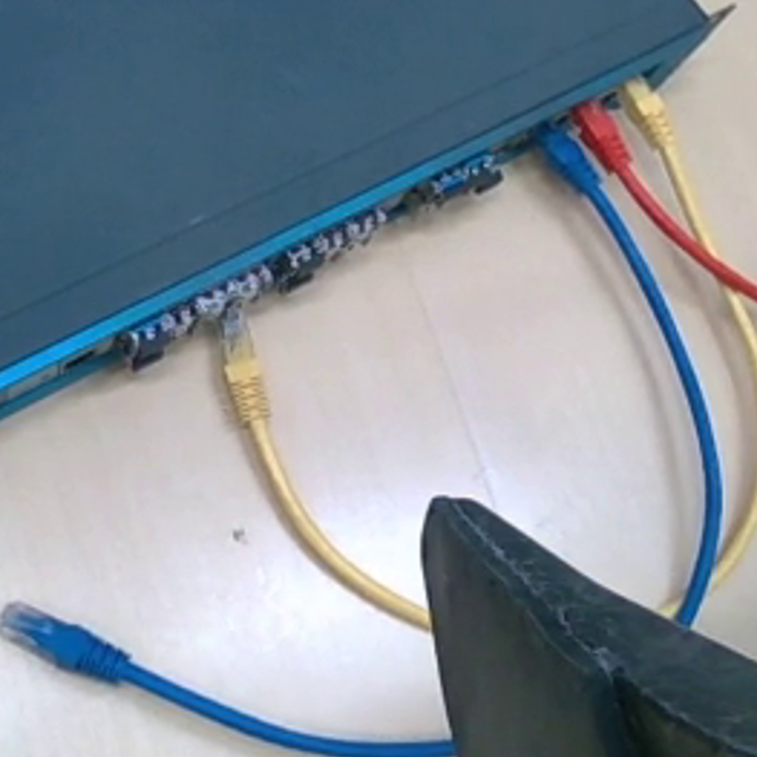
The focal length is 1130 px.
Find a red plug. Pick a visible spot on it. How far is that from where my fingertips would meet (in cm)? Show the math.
Where the fingertips would meet: at (180, 516), depth ~ 14.9 cm
Red plug: at (597, 125), depth ~ 45.6 cm
Ahead = object depth - fingertip depth = 45.6 - 14.9 = 30.7 cm
Right of the fingertips ~ 15.7 cm
Down from the fingertips ~ -12.5 cm
Straight-line distance = sqrt(ahead**2 + right**2 + down**2) = sqrt(30.7**2 + 15.7**2 + (-12.5)**2) = 36.7 cm
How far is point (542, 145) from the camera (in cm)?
46.5
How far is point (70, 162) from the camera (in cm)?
38.1
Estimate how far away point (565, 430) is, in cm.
43.8
